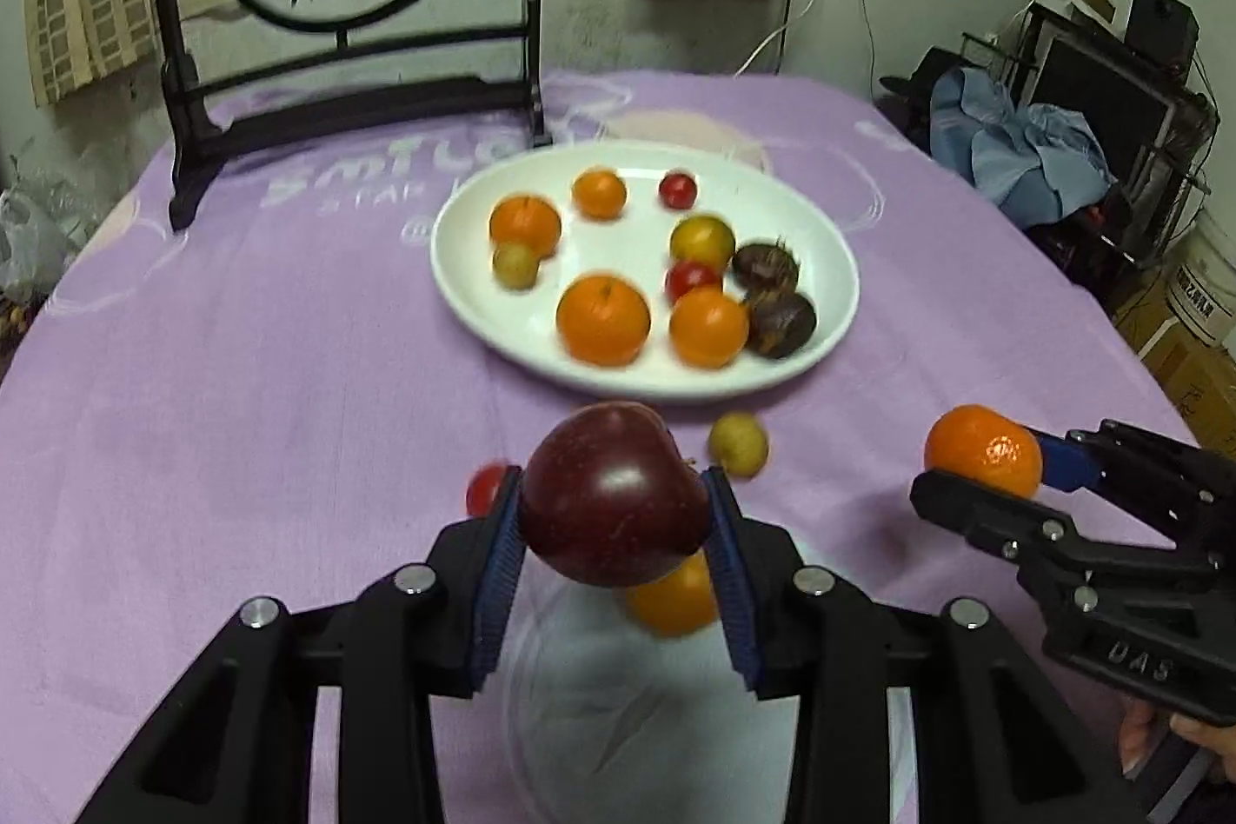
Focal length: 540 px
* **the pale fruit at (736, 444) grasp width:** 3cm.
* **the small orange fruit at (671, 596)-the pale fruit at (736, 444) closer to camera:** The small orange fruit.
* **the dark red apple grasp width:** 3cm.
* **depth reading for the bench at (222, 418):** 22cm.
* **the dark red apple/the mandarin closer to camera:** The dark red apple.
